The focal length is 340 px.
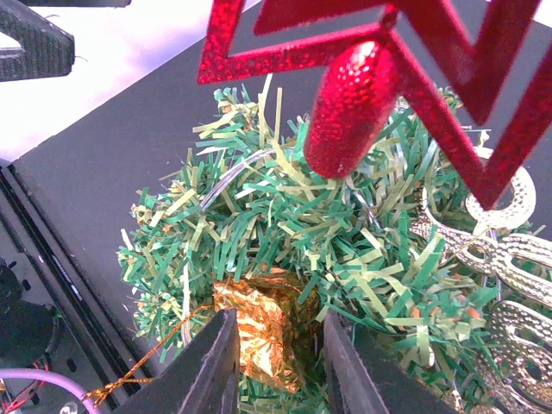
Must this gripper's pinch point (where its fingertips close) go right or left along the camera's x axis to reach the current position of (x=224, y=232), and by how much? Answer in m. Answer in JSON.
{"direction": "left", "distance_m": 0.019}

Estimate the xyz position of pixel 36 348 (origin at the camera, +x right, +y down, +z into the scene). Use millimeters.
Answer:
(-229, 137, 324)

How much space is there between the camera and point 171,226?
0.127 metres

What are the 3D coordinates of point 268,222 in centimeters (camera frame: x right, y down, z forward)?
(-0.1, 0.5, 11.2)

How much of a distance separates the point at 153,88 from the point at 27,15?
1.399 ft

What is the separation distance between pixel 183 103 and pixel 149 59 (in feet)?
0.527

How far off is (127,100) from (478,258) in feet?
1.725

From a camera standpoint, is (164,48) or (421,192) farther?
(164,48)

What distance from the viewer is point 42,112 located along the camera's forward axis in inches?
20.29

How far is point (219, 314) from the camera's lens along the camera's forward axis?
85 millimetres

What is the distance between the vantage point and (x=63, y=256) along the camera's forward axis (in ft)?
1.314

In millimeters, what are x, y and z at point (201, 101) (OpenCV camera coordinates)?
(-104, -156, 491)

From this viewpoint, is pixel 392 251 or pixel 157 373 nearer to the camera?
pixel 392 251

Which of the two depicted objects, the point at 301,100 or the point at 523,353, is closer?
the point at 523,353

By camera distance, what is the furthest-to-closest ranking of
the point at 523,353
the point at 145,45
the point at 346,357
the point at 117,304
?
1. the point at 145,45
2. the point at 117,304
3. the point at 523,353
4. the point at 346,357

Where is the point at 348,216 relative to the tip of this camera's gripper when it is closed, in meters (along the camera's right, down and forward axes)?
(0.020, -0.031, 0.003)

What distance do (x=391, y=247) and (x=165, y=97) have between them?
48.2 centimetres

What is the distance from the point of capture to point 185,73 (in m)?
0.521

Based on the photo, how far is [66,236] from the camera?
41.2cm

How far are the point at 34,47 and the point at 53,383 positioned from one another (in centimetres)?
32.6

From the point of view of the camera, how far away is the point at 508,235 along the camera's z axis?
10.0 centimetres

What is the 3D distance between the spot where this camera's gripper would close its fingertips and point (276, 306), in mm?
11

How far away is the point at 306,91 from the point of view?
482mm

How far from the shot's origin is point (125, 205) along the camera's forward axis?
1.384ft

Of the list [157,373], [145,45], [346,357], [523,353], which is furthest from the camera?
[145,45]

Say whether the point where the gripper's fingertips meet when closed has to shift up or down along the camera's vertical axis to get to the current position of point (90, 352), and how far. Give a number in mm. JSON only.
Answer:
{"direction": "down", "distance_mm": 113}

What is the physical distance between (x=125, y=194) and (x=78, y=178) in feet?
0.253
